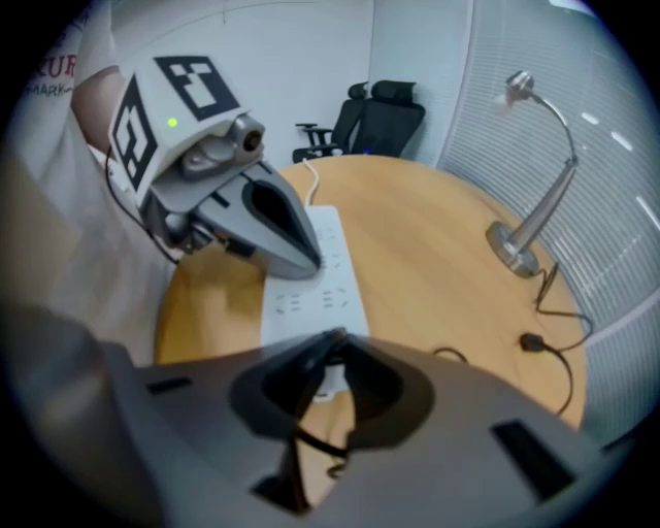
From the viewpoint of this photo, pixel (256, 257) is 4.3 inches away.
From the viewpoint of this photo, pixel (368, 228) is 9.4 inches away.
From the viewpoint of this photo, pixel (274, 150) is 59.4 inches away.
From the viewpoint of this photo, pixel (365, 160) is 18.8 inches away.
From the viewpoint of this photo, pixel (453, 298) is 6.6 inches away.
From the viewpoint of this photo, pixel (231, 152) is 3.3 inches away.
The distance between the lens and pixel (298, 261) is 4.8 inches.
